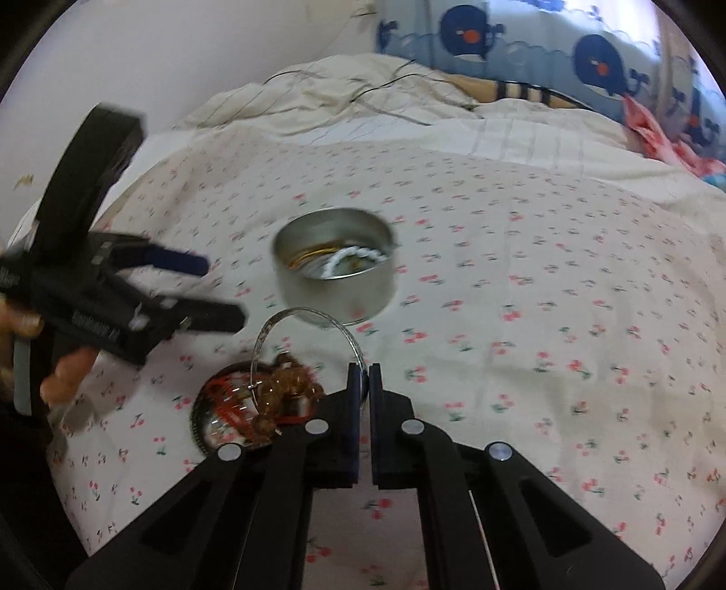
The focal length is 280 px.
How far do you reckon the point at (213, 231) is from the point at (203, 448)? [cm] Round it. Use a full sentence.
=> The actual distance between the point at (213, 231) and the point at (203, 448) is close to 28cm.
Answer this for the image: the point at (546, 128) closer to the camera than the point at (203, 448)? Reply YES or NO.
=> NO.
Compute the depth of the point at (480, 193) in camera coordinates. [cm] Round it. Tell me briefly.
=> The point at (480, 193) is at a depth of 31cm.
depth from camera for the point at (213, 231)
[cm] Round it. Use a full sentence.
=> In this image, the depth of the point at (213, 231) is roughly 32cm.
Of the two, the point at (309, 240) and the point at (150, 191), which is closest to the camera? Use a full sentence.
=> Out of the point at (309, 240) and the point at (150, 191), closest to the camera is the point at (309, 240).
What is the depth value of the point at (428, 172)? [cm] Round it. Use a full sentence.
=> Relative to the camera, the point at (428, 172) sits at a depth of 36cm.
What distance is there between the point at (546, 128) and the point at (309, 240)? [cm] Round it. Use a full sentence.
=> As the crow flies, the point at (546, 128) to the point at (309, 240) is 56cm.
